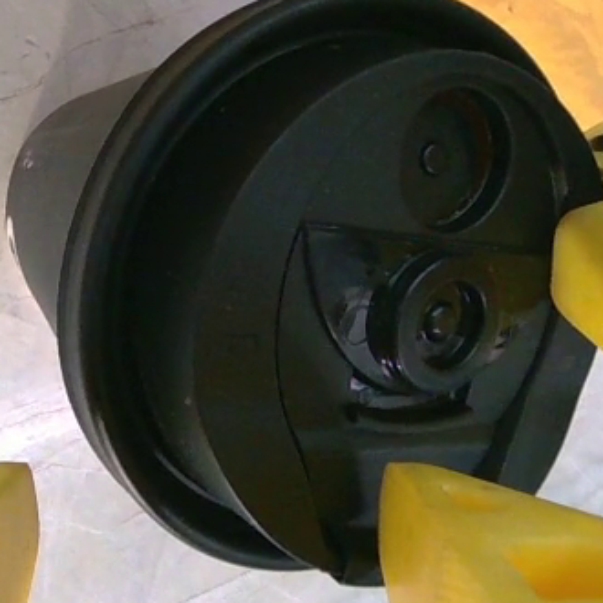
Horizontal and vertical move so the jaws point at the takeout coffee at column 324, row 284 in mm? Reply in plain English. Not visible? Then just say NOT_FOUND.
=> 14 millimeters to the right and 27 millimeters up to line up with the takeout coffee at column 324, row 284.
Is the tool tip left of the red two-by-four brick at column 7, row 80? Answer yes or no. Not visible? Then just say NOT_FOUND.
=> NOT_FOUND
